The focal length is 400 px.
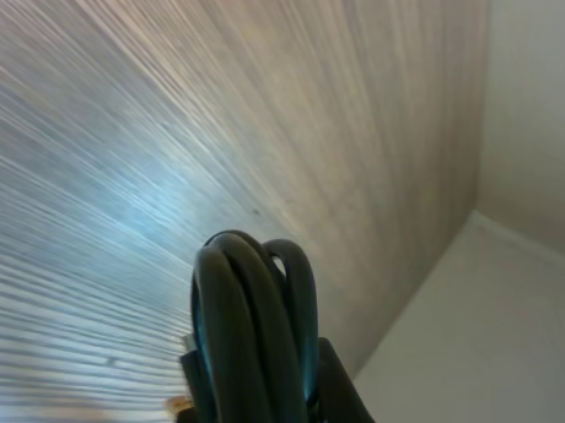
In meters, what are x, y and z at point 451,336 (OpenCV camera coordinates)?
(0.379, 0.281, 0.869)

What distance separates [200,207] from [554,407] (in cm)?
83.2

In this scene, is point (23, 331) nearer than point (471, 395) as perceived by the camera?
Yes

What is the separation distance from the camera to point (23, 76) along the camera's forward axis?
189 mm

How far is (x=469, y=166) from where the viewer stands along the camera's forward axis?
2.453 feet

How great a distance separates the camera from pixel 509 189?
2.596 ft

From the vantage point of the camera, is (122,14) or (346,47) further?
(346,47)

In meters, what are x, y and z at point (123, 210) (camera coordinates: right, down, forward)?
(-0.102, -0.001, 0.261)

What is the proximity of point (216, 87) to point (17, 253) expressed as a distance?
153mm

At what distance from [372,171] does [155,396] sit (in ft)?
1.106

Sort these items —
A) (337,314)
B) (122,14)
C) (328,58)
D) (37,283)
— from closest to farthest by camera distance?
(122,14) → (37,283) → (328,58) → (337,314)

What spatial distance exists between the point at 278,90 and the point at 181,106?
0.277 feet

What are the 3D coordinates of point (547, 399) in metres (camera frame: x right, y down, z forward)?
(0.524, 0.372, 0.752)

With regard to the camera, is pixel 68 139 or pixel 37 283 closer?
pixel 68 139

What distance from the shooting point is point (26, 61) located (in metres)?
0.187

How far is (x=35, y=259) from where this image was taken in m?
0.234

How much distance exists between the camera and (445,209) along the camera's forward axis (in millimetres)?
768

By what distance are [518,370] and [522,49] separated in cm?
63.5

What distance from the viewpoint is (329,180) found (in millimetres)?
420

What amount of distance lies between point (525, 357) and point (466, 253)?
0.255 metres

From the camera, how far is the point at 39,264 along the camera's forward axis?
238mm

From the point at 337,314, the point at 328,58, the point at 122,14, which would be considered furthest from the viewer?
the point at 337,314

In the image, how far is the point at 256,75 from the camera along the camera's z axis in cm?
28.4
